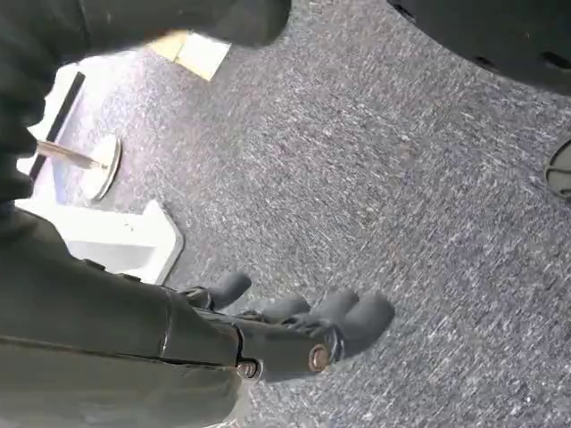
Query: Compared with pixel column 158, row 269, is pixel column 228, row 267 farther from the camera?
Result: no
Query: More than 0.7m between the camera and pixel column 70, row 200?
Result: yes
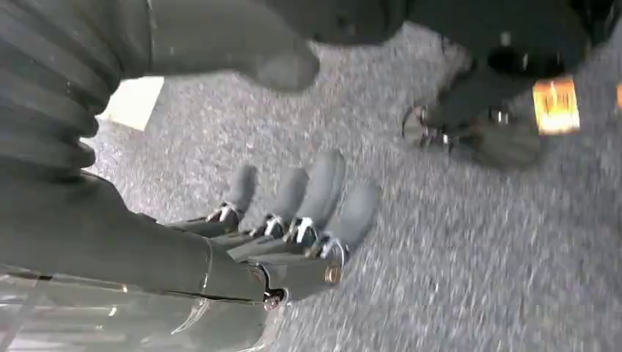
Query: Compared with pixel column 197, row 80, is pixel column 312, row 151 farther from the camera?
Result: no
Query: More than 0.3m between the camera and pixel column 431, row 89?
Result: yes
